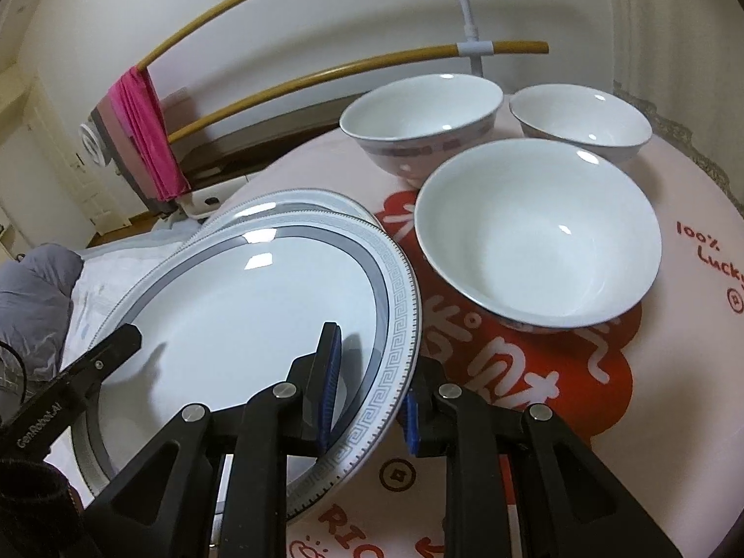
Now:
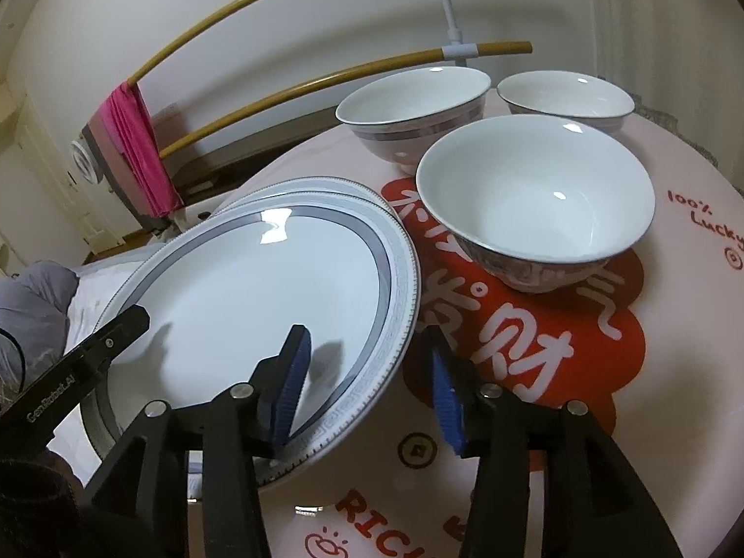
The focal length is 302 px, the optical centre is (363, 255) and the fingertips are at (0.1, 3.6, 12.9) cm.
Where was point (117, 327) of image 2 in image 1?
[108, 349]
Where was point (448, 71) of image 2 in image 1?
[459, 80]
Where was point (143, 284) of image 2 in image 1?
[138, 304]
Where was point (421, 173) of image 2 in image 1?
[423, 198]
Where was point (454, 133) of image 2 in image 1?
[461, 157]
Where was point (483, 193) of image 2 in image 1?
[487, 222]
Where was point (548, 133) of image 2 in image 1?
[559, 164]
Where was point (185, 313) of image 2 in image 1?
[180, 333]
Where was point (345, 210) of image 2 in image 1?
[343, 232]
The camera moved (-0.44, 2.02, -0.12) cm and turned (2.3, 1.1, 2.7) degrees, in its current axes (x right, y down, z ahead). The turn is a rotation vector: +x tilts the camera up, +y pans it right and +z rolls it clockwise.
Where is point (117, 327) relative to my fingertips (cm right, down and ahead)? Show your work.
Match in image 1: (108, 349)
Lens distortion: too large to triangulate
Estimated depth ≈ 14.4 cm
Right of the camera ≈ -16.0 cm
Down from the camera ≈ 4.7 cm
Offset = (right, down, depth) - fingertips = (-16.0, 4.7, 14.4) - (0.1, 3.6, 12.9) = (-16.1, 1.1, 1.5) cm
Between the fingers? no
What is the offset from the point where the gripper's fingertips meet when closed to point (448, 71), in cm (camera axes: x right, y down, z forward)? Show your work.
Match in image 1: (459, 80)
Lens distortion: too large to triangulate
Estimated depth ≈ 22.8 cm
Right of the camera ≈ 7.6 cm
Down from the camera ≈ -16.5 cm
Offset = (right, down, depth) - fingertips = (7.6, -16.5, 22.8) - (0.1, 3.6, 12.9) = (7.5, -20.1, 9.9) cm
Between the fingers? no
